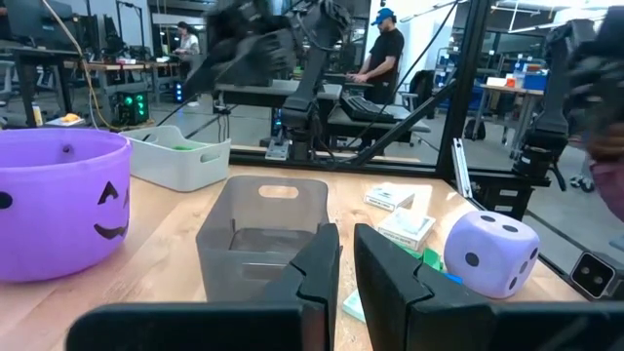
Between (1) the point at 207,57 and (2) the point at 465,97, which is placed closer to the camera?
(1) the point at 207,57

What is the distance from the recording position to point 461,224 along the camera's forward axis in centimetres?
38.2

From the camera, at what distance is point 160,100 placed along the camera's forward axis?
4.659m

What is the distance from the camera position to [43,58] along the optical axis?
137.36 inches

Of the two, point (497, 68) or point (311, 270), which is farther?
point (497, 68)

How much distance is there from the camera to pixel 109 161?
327 mm

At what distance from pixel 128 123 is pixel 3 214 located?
457.4 cm

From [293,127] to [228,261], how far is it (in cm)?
49.7

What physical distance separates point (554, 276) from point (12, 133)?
2.359 feet

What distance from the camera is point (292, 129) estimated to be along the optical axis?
0.747m

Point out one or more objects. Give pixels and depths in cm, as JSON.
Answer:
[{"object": "table", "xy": [278, 200], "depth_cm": 46.5}]

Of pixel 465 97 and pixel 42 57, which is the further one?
pixel 42 57

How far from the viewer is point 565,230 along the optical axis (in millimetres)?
2298

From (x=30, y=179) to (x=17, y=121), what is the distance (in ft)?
14.987

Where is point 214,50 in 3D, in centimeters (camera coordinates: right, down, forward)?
(-13.7, -17.7, 43.2)

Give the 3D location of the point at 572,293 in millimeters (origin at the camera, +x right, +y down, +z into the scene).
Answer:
(323, 144, 391)

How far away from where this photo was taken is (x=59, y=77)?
3.623 meters

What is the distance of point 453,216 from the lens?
0.578 meters
